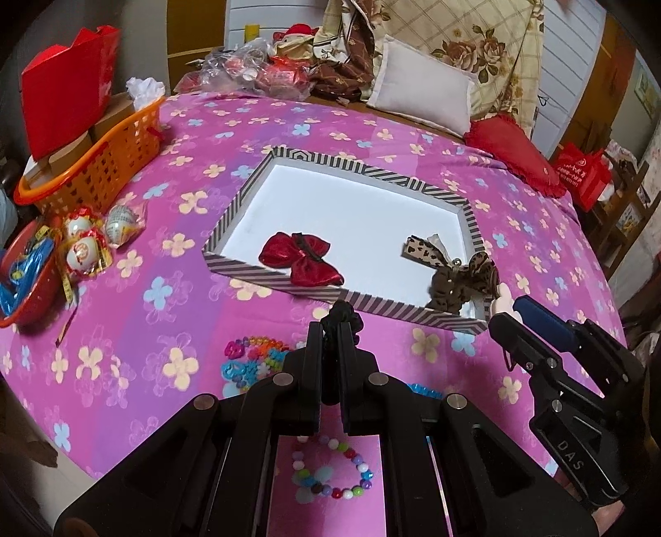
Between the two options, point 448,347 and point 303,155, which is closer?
point 448,347

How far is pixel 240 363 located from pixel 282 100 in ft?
2.29

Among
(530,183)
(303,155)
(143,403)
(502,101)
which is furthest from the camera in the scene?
(502,101)

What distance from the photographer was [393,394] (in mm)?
71

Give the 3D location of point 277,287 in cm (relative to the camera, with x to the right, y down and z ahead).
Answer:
(-5.0, 1.7, 25.4)

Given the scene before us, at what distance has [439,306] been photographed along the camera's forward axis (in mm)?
262

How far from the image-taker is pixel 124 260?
25.0 centimetres

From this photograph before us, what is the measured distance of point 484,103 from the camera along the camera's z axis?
74.6 centimetres

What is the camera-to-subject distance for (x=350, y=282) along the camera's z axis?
0.28m

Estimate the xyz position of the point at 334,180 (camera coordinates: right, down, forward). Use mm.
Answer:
(11, -141, 380)

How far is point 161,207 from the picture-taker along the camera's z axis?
11.92 inches

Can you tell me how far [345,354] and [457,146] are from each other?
2.296 ft

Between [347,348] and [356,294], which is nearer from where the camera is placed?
[347,348]

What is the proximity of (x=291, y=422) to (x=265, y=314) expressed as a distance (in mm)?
187

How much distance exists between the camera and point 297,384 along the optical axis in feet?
0.25

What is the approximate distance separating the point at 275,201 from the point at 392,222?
0.543 ft

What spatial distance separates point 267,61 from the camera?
0.66 m

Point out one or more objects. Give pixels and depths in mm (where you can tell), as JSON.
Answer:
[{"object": "striped box", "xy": [231, 207], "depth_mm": 278}, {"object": "leopard bow", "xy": [459, 277], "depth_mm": 286}, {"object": "red bow", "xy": [304, 262], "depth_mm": 237}, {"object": "multicoloured bead bracelet", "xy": [335, 467]}]
